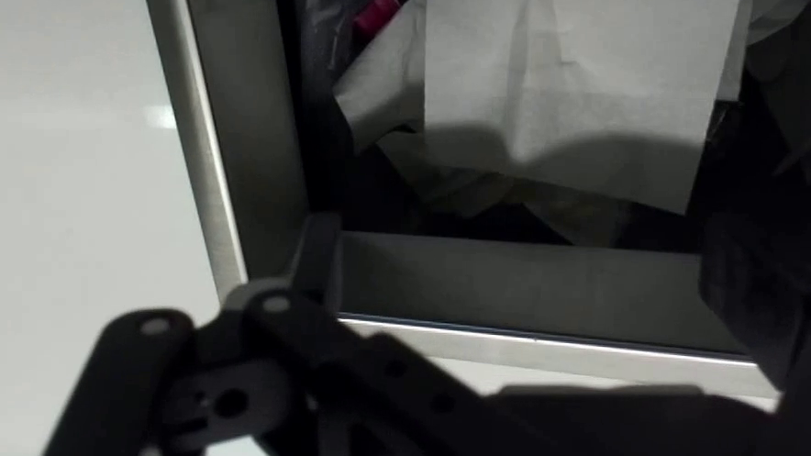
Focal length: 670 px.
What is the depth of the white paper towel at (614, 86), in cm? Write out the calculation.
Actual size ≈ 14.7 cm
Opposite edges: (425, 83), (719, 89)
Apparent size = sqrt((719 - 425)^2 + (89 - 83)^2) = 294 px
Distance = focal length * actual size / apparent size = 670 * 14.7 / 294 = 33.5 cm
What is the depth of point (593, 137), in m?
0.361
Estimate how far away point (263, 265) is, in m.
0.339
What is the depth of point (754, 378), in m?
0.263
